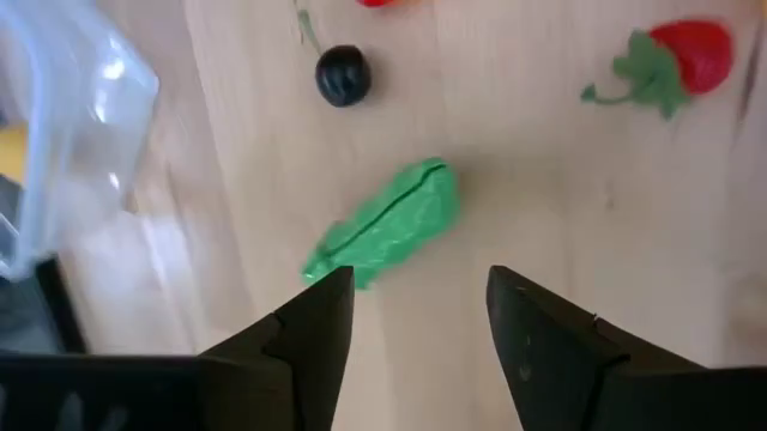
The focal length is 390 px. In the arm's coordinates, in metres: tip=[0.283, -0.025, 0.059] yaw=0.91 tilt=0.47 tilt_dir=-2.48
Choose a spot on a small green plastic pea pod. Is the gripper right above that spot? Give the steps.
Small green plastic pea pod: pixel (390, 224)
Going straight down, the gripper lands at: (479, 232)
Error right in the image ≈ -0.030 m
Error up in the image ≈ 0.006 m
Image right, in the arm's axes = (cos(yaw), sin(yaw)) = (cos(0.91), sin(0.91)) = (0.614, 0.790)
Image up, in the arm's axes = (-sin(yaw), cos(yaw)) = (-0.790, 0.614)
Move = error right × image right + error up × image up = -0.030 × (0.614, 0.790) + 0.006 × (-0.790, 0.614) = (-0.023, -0.020) m
New position = tip + move = (0.283, -0.025) + (-0.023, -0.020) = (0.260, -0.045) m
Distance to move = √((-0.023)² + (-0.020)²) = 0.030 m
Lined up (within 0.02 m)? 0.030 ≥ 0.02, so no
